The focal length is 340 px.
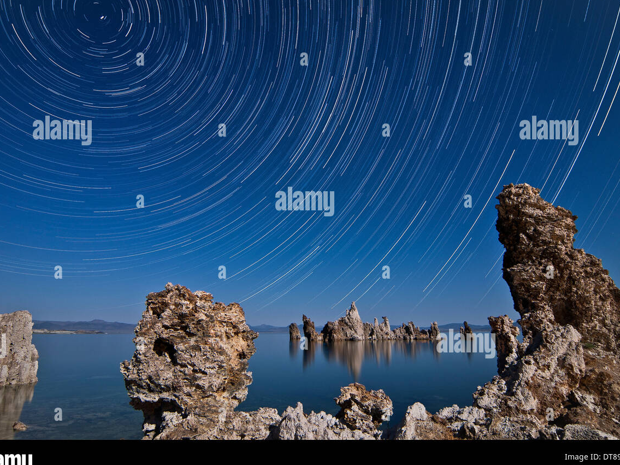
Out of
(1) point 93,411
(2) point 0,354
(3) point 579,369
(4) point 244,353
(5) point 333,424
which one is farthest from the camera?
(2) point 0,354

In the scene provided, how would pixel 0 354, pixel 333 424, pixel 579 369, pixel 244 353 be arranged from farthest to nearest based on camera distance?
pixel 0 354, pixel 244 353, pixel 579 369, pixel 333 424

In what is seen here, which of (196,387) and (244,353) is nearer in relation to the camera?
(196,387)

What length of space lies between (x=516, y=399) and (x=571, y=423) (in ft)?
7.68

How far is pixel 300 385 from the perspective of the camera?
43201mm

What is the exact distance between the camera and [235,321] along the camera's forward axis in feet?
53.8

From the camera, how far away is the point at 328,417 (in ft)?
40.4

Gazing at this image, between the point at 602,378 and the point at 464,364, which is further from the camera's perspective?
the point at 464,364

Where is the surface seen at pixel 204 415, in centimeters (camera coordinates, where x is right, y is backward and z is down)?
(-428, -1369, 736)

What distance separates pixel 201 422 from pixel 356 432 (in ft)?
20.7

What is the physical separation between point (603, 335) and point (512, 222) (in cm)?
762

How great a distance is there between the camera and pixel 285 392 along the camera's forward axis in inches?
1525

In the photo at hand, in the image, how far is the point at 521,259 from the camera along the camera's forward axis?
1978cm

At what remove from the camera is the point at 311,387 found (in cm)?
4200

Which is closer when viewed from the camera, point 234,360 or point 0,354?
point 234,360

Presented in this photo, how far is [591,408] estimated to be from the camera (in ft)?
45.8

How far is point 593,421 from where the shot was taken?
1334cm

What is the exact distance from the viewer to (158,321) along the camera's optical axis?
48.8ft

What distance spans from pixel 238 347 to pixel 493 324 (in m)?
13.8

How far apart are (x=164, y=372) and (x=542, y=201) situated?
2211cm

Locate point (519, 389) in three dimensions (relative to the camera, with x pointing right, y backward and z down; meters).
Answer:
(8.17, -13.47, 6.12)

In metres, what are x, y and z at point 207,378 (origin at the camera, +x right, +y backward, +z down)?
(-4.37, -14.47, 6.23)

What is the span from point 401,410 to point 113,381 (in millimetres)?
45223
